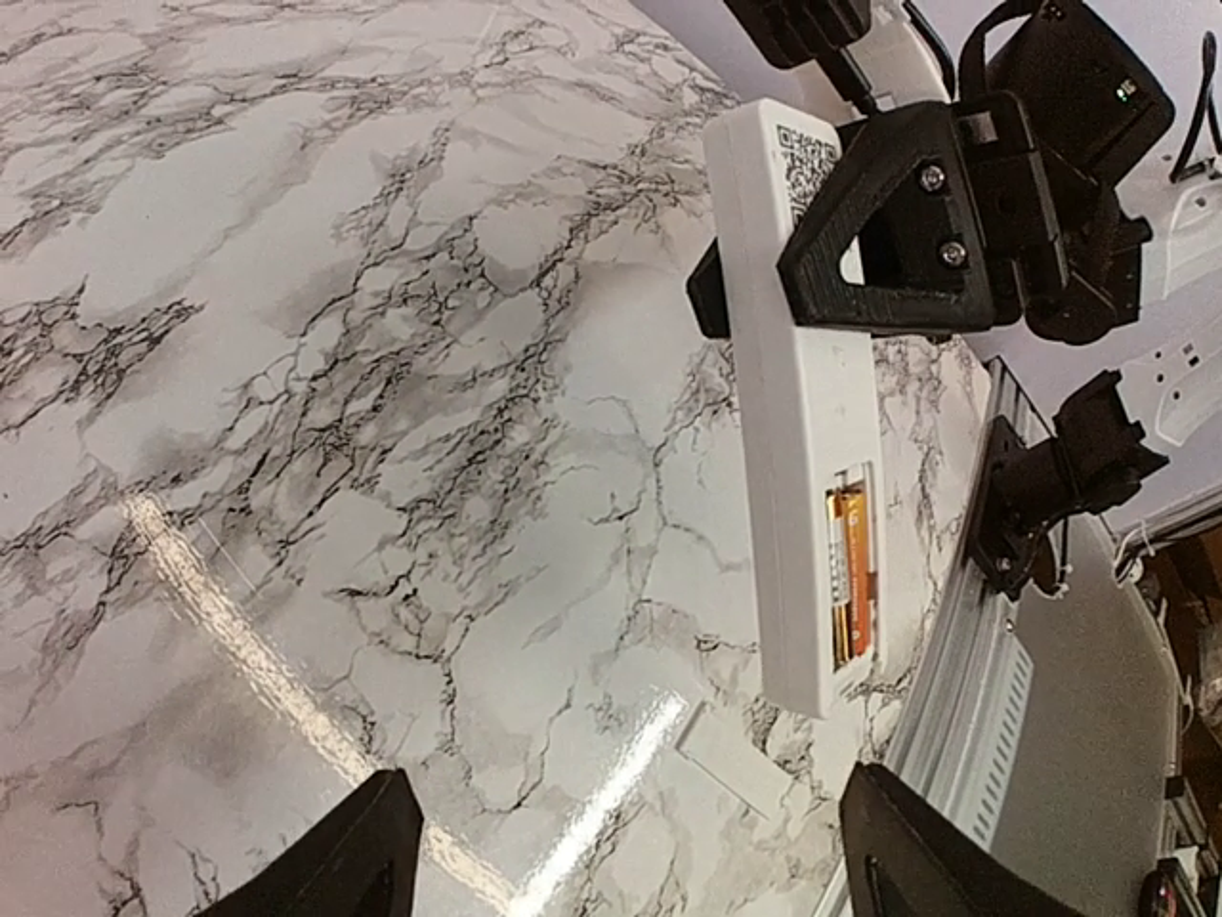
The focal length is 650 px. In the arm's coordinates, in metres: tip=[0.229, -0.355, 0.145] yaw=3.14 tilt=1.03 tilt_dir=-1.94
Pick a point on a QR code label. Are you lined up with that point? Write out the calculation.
QR code label: at (808, 157)
Going straight down, the gripper lands at: (430, 797)
Offset right in the image ≈ 0.027 m
Offset up in the image ≈ 0.130 m
Image right, in the arm's axes = (cos(yaw), sin(yaw)) = (cos(3.14), sin(3.14)) = (-1.000, 0.002)
Image up, in the arm's axes = (-sin(yaw), cos(yaw)) = (-0.002, -1.000)
Move = offset right × image right + offset up × image up = 0.027 × (-1.000, 0.002) + 0.130 × (-0.002, -1.000) = (-0.027, -0.130) m
New position = tip + move = (0.229, -0.355) + (-0.027, -0.130) = (0.202, -0.485) m
Length of the move = √((-0.027)² + (-0.130)²) = 0.133 m
Lined up (within 0.02 m)? 0.133 ≥ 0.02, so no
